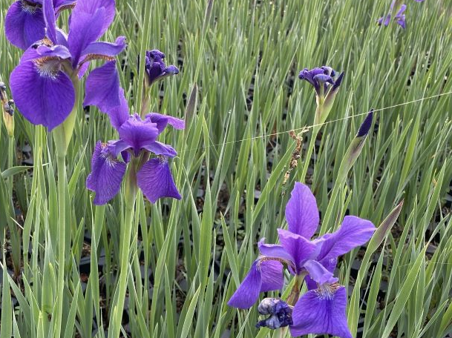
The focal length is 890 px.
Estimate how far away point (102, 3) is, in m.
0.62
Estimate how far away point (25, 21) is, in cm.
71.1
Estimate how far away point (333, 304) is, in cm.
59.4
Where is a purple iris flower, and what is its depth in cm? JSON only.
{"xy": [306, 265], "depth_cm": 60.0}
